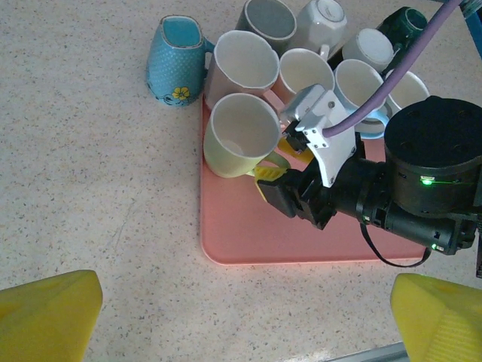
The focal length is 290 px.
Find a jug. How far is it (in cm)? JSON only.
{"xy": [175, 61], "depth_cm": 35.1}
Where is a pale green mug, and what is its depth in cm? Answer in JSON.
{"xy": [239, 136], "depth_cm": 35.7}
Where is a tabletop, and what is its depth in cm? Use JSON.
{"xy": [83, 167], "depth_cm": 36.7}
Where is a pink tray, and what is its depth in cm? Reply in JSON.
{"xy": [248, 244], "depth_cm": 39.4}
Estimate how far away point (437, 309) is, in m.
0.073
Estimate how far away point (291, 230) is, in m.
0.418
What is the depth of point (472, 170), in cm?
16.9
